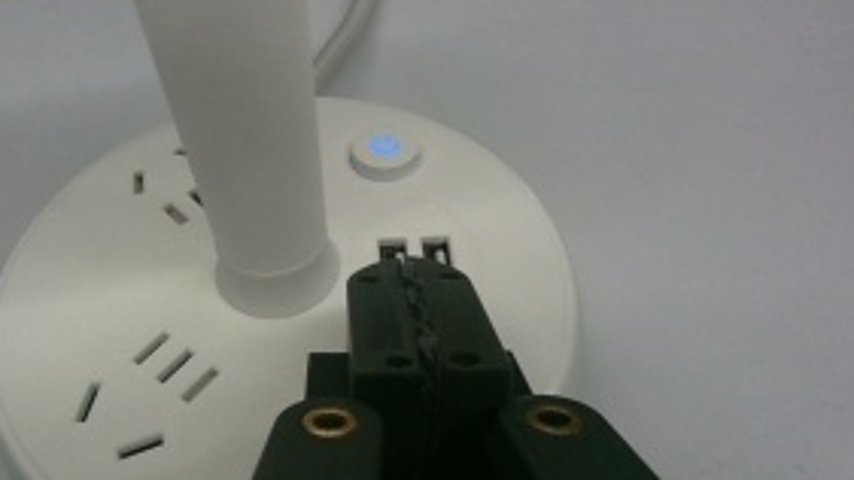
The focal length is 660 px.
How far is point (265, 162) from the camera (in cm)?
9.9
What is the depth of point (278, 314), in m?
0.123
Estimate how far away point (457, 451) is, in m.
0.079
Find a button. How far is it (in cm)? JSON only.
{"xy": [381, 150], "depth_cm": 14.8}
